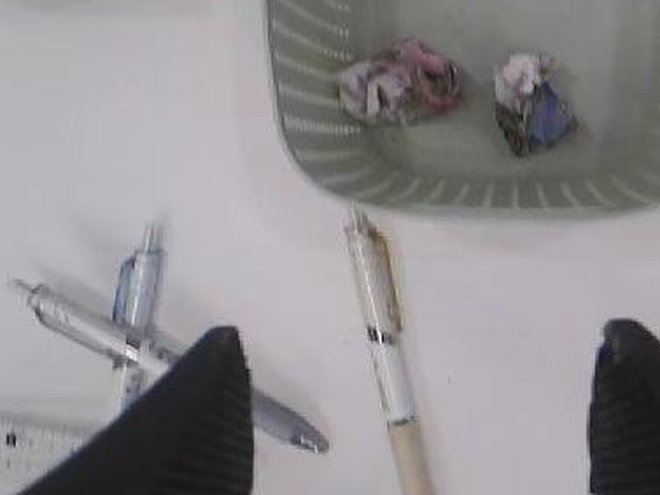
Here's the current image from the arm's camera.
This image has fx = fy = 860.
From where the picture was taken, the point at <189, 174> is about 15 in away.
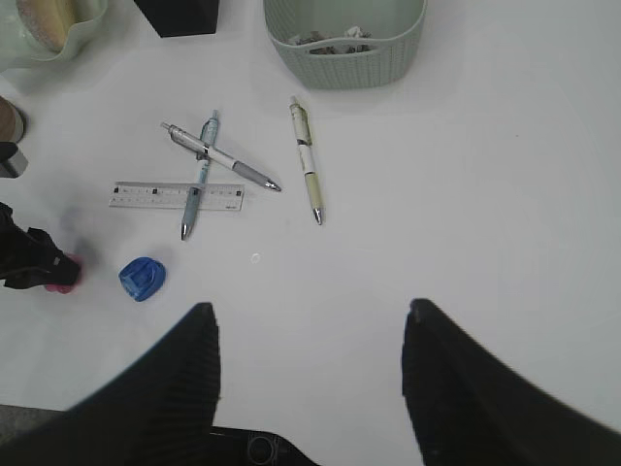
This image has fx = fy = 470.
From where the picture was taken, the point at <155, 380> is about 3 in away.
